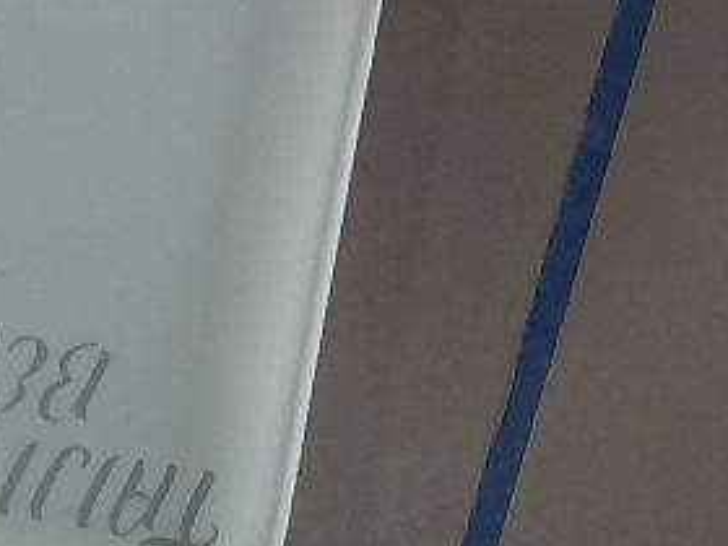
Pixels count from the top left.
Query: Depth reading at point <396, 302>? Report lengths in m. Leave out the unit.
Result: 0.347
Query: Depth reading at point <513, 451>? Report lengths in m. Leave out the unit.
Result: 0.353
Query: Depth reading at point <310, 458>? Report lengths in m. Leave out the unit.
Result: 0.354
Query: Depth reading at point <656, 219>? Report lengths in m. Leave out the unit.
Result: 0.342
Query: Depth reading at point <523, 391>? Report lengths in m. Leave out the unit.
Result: 0.350
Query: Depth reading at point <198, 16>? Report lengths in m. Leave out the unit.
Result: 0.335
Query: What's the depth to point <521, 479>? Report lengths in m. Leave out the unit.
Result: 0.354
